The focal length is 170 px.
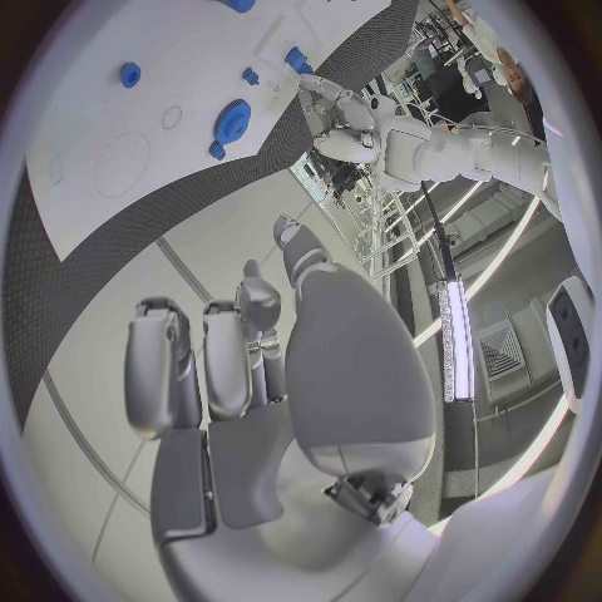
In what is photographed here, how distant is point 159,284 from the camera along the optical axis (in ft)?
2.237

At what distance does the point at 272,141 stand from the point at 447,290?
733mm

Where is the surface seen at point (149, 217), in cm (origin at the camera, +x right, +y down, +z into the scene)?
(-22.8, -10.4, 19.4)

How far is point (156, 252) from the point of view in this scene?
2.234 ft

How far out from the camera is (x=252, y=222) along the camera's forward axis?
1056 millimetres

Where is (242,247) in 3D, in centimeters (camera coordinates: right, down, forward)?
(-32.8, -26.3, 99.8)

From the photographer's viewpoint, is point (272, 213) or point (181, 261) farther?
point (272, 213)

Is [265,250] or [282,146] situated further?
[265,250]

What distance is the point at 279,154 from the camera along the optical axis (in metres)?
0.471

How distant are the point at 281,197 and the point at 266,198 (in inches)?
5.33

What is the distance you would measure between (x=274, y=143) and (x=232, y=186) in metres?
0.143

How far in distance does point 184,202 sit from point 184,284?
2.031ft

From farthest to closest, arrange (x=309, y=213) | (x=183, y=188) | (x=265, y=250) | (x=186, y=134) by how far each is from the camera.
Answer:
1. (x=309, y=213)
2. (x=265, y=250)
3. (x=183, y=188)
4. (x=186, y=134)

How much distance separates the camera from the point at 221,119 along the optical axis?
16.3 centimetres

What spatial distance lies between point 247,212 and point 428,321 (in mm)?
2757

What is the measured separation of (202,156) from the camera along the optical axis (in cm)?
20.2

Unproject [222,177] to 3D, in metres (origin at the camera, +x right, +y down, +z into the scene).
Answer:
(-0.163, -0.220, 0.320)

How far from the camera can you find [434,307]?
2178 mm

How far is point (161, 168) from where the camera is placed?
148mm

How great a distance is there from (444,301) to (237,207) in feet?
3.862

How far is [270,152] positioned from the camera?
1.335 feet

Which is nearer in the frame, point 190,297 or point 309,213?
point 190,297

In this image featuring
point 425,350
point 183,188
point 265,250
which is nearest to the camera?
point 183,188
